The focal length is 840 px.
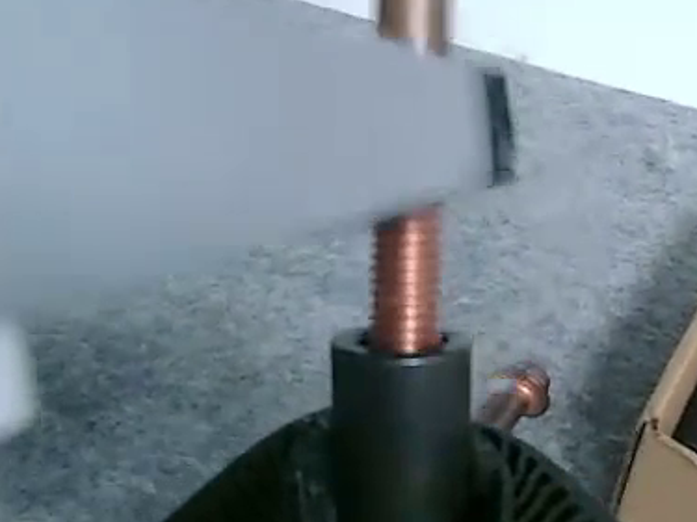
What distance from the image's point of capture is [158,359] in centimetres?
28.4

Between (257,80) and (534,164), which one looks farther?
(534,164)

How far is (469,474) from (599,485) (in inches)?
5.88

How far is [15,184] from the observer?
5.1 centimetres

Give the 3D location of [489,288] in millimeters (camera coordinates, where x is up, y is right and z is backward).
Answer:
(-11, 55, -323)

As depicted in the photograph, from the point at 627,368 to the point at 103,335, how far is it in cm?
18.1

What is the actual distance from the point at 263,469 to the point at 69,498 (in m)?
0.150

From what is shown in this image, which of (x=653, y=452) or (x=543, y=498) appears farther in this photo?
(x=653, y=452)

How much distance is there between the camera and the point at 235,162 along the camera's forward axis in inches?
2.49

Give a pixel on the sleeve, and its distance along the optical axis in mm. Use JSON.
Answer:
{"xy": [404, 517], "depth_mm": 108}

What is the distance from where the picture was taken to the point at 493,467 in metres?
0.113

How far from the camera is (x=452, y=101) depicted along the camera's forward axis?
9.2 centimetres

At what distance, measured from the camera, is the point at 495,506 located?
0.357ft

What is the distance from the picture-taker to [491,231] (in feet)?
1.172

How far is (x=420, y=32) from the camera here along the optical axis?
4.03 inches

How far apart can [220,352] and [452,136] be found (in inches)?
8.24

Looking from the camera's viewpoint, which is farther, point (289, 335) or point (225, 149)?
point (289, 335)

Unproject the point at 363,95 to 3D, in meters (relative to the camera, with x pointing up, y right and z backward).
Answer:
(0.015, 0.001, -0.077)
